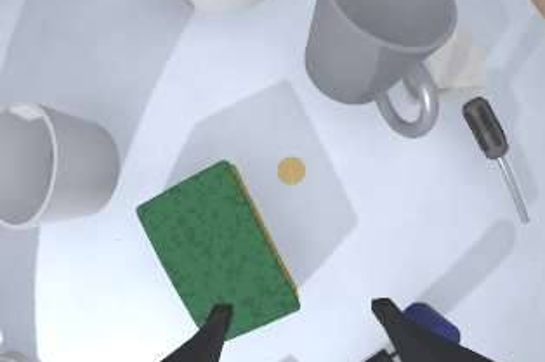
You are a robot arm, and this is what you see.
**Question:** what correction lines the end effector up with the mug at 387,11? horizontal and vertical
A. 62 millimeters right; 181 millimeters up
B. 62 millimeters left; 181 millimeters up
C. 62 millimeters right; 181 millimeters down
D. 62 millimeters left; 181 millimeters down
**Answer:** A

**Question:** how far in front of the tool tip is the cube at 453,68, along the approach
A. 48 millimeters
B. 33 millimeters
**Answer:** B

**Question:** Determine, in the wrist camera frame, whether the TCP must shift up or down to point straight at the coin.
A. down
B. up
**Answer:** B

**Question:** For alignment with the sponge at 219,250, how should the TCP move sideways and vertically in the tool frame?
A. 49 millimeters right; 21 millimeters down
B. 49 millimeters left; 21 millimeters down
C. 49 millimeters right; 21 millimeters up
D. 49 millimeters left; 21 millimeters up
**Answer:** D

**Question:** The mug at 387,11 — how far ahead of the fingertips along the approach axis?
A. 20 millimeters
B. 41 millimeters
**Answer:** B

